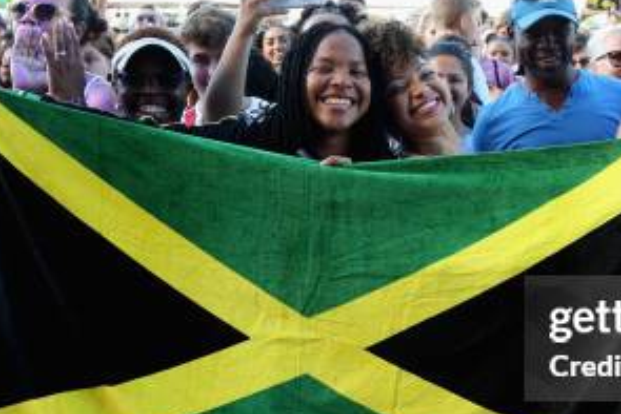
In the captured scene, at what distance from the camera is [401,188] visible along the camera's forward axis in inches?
104

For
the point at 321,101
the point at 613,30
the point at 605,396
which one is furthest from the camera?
the point at 613,30

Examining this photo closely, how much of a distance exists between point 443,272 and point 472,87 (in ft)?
8.92

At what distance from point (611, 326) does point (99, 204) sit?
138 centimetres

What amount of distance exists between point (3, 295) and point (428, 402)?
1.17m

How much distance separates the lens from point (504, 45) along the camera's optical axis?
7147 mm

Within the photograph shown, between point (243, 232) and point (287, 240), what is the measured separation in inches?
4.8

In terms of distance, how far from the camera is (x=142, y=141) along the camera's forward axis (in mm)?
2830

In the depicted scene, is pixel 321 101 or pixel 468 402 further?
pixel 321 101

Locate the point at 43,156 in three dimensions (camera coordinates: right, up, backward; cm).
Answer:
(-71, 14, -288)

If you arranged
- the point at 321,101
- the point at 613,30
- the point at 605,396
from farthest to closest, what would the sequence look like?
the point at 613,30 → the point at 321,101 → the point at 605,396

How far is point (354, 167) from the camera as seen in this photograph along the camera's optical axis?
2.69m

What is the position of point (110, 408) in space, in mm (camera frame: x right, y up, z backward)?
(-523, -532, -2814)

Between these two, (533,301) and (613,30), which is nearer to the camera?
(533,301)

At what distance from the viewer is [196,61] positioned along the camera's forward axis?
189 inches

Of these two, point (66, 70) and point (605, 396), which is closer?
point (605, 396)

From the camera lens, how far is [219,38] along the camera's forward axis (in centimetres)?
472

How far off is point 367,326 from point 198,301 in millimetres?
448

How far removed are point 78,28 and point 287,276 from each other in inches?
103

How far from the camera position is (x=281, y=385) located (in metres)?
2.68

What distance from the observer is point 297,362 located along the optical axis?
267cm

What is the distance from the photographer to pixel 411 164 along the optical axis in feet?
8.89

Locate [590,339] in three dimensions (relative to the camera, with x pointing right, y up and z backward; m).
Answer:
(0.71, -0.34, -2.58)
